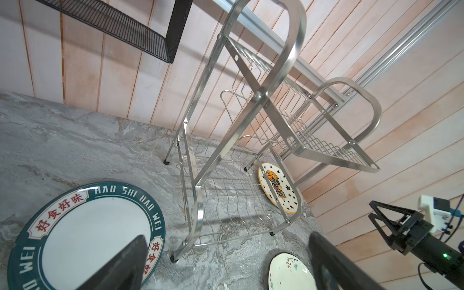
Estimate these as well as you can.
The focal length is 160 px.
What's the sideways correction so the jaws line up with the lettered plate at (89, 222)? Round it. left 0.24 m
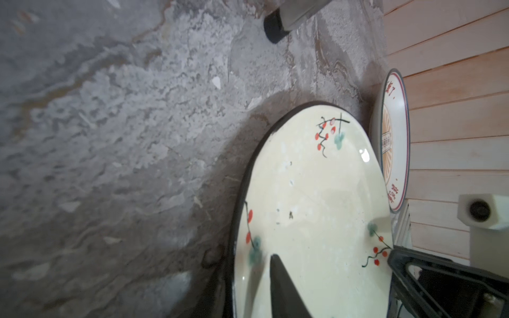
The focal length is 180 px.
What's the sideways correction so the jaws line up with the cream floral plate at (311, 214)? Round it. right 0.05 m
